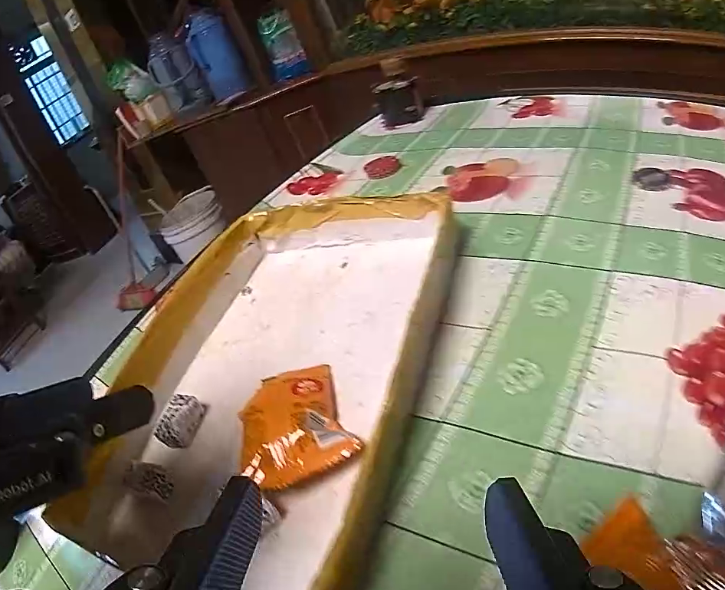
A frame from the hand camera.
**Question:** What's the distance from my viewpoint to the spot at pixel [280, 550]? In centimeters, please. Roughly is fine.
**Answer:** Its depth is about 19 cm.

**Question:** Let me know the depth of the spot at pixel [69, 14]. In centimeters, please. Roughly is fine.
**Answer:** It's roughly 153 cm from the lens.

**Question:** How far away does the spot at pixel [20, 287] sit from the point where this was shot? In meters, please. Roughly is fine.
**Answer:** Somewhere near 2.63 m.

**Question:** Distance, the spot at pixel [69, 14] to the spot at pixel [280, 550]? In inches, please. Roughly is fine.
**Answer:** Around 91 in.

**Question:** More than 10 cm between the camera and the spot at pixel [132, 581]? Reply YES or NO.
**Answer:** NO

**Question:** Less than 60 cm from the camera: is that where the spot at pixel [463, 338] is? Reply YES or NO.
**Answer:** YES

